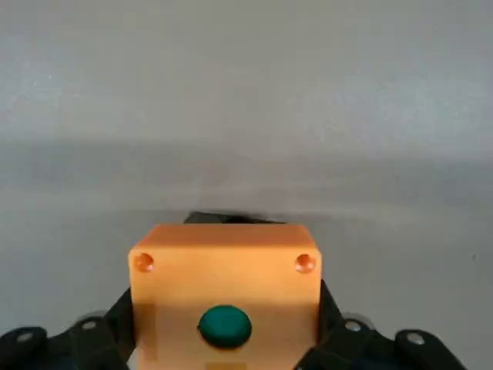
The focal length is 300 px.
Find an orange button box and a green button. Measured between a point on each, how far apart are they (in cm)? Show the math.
Orange button box: pixel (224, 277), depth ≈ 11.6 cm
Green button: pixel (224, 324), depth ≈ 12.0 cm
Difference in the image plane ≈ 2.0 cm
Depth difference = 12.0 - 11.6 = 0.4 cm
Total distance = √(difference in the image plane² + depth difference²) = √(2.0² + 0.4²) = 2.0 cm
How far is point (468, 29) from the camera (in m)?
0.18
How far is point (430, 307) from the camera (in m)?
0.21
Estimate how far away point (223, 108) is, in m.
0.19
